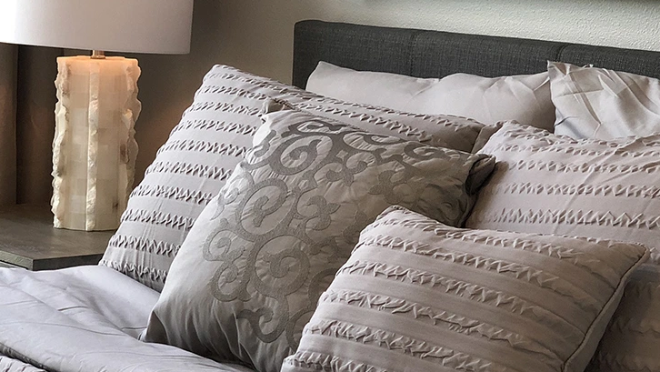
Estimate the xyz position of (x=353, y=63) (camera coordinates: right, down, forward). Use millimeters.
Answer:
(51, -272, 2787)

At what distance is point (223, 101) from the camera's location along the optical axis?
2.28 meters

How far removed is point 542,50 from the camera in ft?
7.89

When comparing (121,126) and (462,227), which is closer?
(462,227)

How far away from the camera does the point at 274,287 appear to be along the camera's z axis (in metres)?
1.76

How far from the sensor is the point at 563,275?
1501 millimetres

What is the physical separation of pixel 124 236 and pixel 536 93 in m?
0.77

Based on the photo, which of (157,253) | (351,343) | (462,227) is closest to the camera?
(351,343)

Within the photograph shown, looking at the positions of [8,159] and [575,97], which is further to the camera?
[8,159]

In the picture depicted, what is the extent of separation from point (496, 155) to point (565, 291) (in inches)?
17.6

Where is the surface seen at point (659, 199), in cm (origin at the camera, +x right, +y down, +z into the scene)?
(43, 2, 161)

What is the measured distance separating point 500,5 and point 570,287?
1238 millimetres

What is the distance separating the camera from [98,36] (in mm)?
2935

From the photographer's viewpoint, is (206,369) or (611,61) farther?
(611,61)

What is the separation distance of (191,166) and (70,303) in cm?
31

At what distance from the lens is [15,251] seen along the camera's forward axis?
2.80 meters

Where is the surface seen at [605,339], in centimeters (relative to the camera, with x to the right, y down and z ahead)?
(35, 19, 158)

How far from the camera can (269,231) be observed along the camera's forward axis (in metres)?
1.81

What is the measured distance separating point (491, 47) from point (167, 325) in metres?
0.96

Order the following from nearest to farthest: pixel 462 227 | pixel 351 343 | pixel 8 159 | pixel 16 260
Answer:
pixel 351 343
pixel 462 227
pixel 16 260
pixel 8 159

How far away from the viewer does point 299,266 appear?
1.76 m

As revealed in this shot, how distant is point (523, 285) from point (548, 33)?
3.72 feet

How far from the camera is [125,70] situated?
10.1ft
